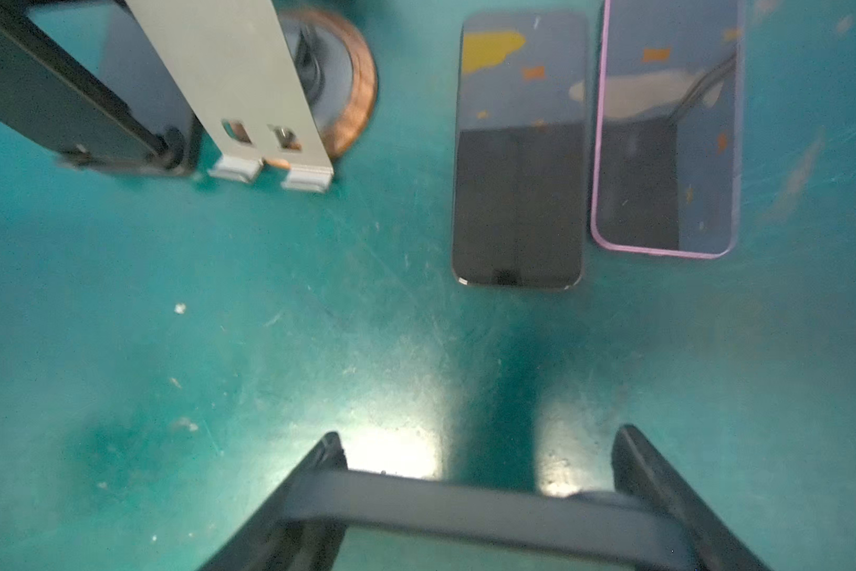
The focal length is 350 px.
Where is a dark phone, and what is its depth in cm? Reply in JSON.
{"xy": [522, 113], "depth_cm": 20.2}
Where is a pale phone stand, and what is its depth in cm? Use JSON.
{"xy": [200, 3], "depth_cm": 13.6}
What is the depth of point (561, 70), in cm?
20.4
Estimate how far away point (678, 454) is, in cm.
17.8
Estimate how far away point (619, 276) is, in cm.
19.0
